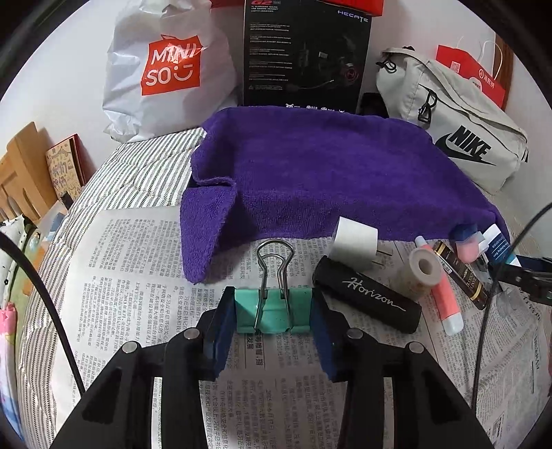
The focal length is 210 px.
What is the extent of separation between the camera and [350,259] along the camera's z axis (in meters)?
0.13

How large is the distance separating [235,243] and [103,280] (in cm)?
10.9

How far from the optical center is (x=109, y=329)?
0.10m

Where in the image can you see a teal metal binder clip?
[272,311]

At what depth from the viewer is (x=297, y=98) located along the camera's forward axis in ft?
1.01

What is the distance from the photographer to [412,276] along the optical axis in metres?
0.11

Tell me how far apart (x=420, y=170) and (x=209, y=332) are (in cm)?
31.8

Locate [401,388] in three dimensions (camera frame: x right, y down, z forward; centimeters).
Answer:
(4.6, 5.3, 5.1)

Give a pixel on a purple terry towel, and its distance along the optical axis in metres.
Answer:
[309,180], 0.196 metres

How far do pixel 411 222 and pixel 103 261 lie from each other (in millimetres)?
249

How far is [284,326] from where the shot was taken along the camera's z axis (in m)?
0.11

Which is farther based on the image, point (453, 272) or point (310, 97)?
point (310, 97)

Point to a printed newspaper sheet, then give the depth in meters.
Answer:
(138, 276), 0.127 meters

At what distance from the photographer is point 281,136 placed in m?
0.26

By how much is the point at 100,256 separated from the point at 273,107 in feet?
0.91

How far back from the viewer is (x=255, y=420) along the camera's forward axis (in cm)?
7.8

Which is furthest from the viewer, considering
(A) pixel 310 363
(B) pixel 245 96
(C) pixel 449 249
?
(B) pixel 245 96

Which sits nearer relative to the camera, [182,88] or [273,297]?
[273,297]

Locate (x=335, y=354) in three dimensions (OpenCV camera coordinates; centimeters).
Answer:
(2.3, 4.2, 6.7)

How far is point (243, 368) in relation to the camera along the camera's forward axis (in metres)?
0.10
